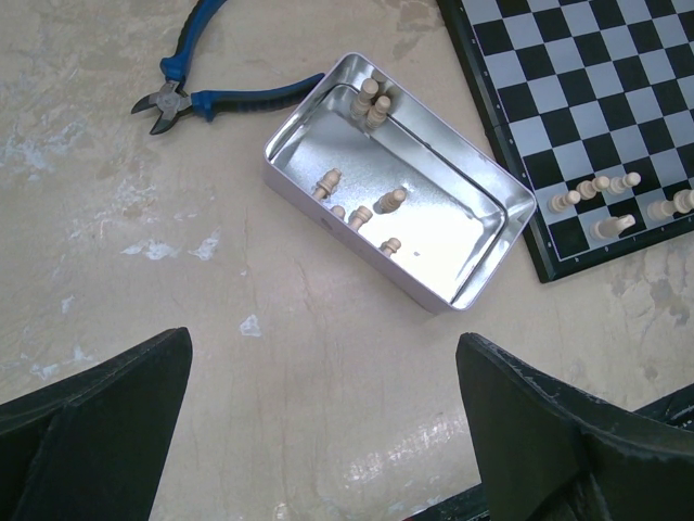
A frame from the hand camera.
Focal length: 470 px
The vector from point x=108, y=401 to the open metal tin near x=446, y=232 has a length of 33.6 cm.
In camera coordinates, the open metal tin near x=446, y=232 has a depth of 39.9 cm.
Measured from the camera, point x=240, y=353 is 35.8 cm away.
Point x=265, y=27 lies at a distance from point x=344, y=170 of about 14.3 cm.
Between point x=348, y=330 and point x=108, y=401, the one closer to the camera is point x=108, y=401.
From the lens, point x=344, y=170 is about 39.1 cm away.
